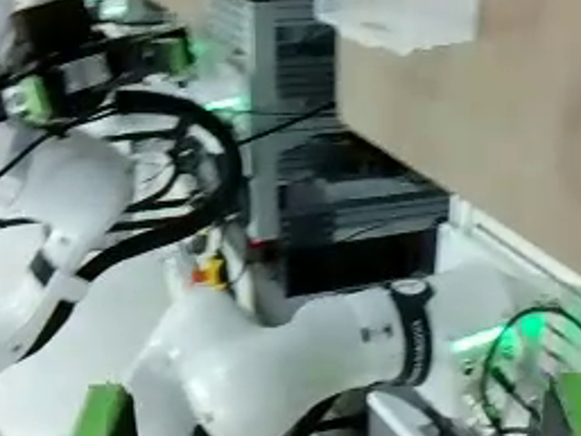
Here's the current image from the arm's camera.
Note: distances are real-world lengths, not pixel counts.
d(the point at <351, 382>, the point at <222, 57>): 52.0 in
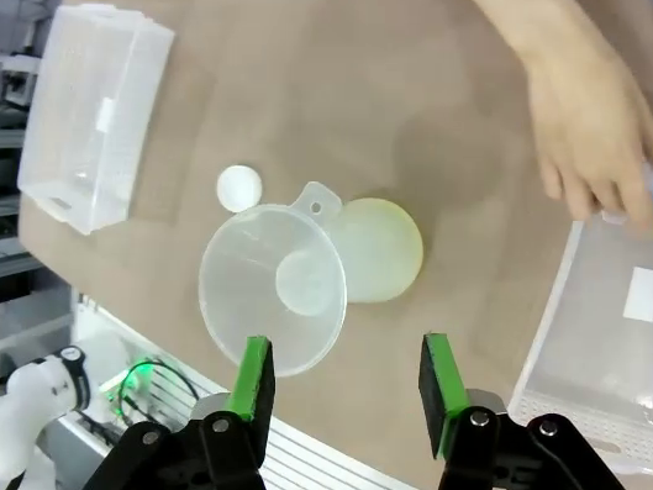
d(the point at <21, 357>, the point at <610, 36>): 126.6 in
